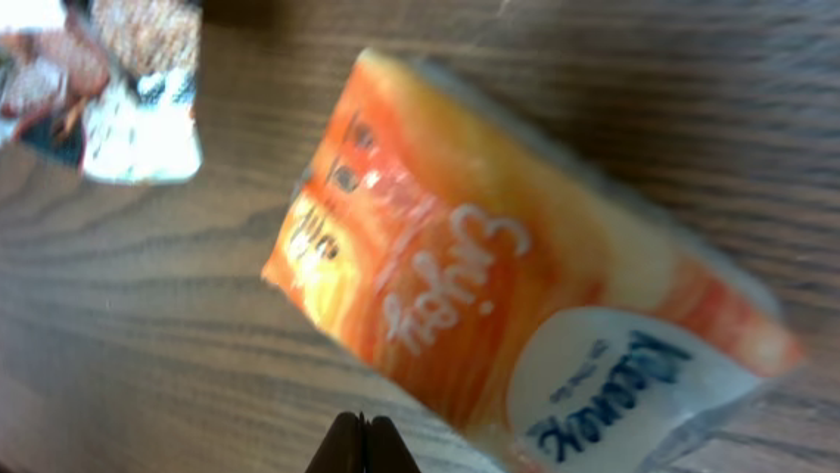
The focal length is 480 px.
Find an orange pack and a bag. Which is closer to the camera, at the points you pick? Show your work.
Orange pack: pixel (512, 286), depth ≈ 7.5 cm
Bag: pixel (59, 75), depth ≈ 9.6 cm
Compare the depths: 7.5 < 9.6
Closer to the camera: orange pack
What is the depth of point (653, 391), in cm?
7.1
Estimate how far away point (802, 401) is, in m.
0.08
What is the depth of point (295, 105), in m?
0.11
